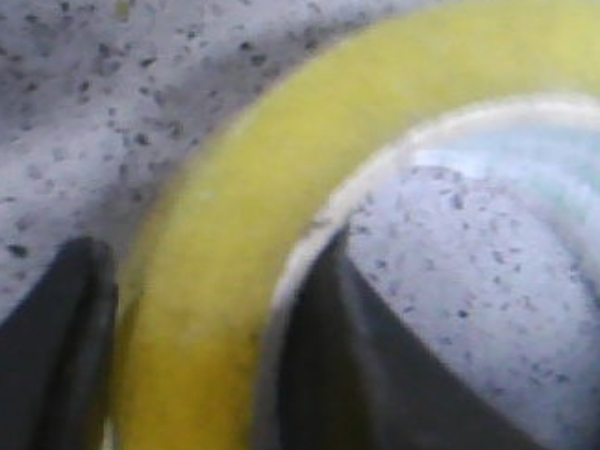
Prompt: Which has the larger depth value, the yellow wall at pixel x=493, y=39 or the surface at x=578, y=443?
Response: Probably the surface at x=578, y=443.

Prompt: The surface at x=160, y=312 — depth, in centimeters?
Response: The camera is 11.1cm from the surface at x=160, y=312.

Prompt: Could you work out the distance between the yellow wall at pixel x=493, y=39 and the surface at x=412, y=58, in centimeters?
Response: Estimated: 1.2cm.

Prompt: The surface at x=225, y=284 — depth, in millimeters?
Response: Roughly 112mm.

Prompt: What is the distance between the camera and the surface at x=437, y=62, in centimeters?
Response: Estimated at 11.8cm.

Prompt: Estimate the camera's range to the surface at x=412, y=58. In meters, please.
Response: I'd estimate 0.118m.

